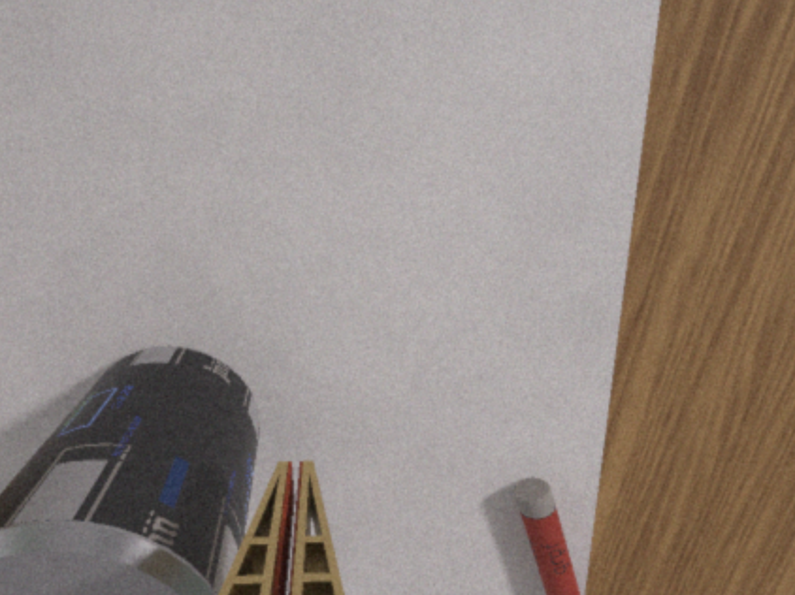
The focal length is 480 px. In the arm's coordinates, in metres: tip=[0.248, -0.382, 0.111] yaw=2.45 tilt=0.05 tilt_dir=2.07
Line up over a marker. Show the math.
Marker: pixel (551, 550)
Spot straight below the gripper: (298, 343)
Error right in the picture: about 0.117 m
Error up in the picture: about -0.110 m
Picture right, in the arm's axes = (cos(yaw), sin(yaw)) = (cos(2.45), sin(2.45)) = (-0.770, 0.638)
Picture up, in the arm's axes = (-sin(yaw), cos(yaw)) = (-0.638, -0.770)
Move = error right * picture right + error up * picture up = 0.117 * (-0.770, 0.638) + (-0.110) * (-0.638, -0.770) = (-0.020, 0.159) m
Goal = tip + move = (0.248, -0.382) + (-0.020, 0.159) = (0.228, -0.223) m
Distance to move = sqrt((-0.020)^2 + 0.159^2) = 0.160 m
Already lined up (within 0.02 m)? 0.160 >= 0.02, so no
